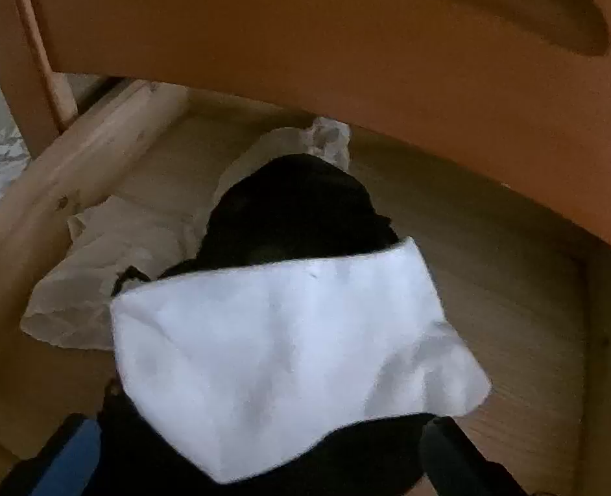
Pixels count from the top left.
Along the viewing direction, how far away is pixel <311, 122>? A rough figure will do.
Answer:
27cm
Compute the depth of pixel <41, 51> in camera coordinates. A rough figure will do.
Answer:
16cm
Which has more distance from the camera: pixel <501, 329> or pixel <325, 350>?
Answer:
pixel <501, 329>
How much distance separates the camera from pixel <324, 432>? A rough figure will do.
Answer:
15cm
